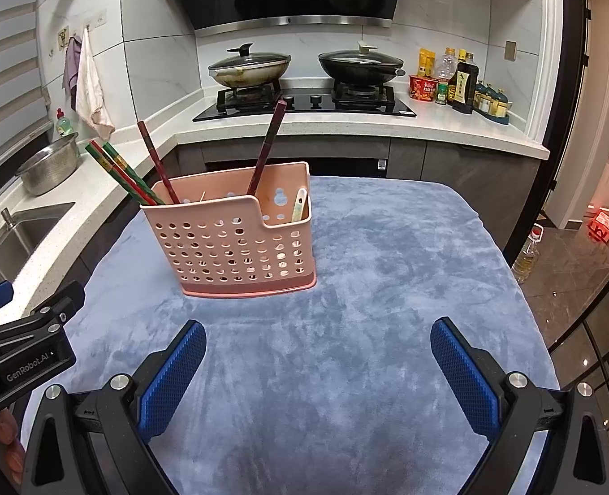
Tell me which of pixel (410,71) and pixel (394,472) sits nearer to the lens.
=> pixel (394,472)
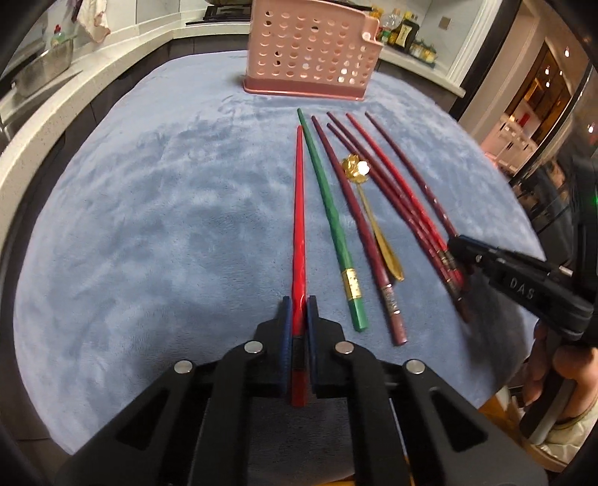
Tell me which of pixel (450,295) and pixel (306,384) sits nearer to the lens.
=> pixel (306,384)
